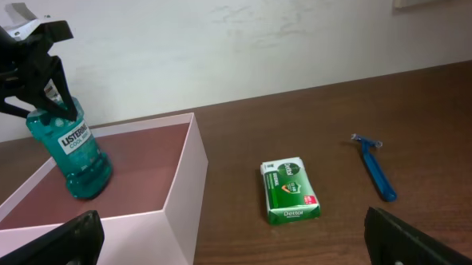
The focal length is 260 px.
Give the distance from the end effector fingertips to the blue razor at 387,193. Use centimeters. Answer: Around 27.3 cm.
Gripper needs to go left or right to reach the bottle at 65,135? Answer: Left.
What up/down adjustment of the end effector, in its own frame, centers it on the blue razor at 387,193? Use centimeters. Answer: Down by 11.7 cm.
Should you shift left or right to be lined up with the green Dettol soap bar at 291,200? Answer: Right.
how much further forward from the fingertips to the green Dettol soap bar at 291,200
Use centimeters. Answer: Around 15.8 cm.
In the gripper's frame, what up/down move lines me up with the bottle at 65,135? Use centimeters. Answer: Down by 7.3 cm.
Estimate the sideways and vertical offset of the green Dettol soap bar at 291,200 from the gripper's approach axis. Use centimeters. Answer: Right by 7.1 cm and down by 12.1 cm.
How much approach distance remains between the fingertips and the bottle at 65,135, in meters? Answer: Around 0.223 m.
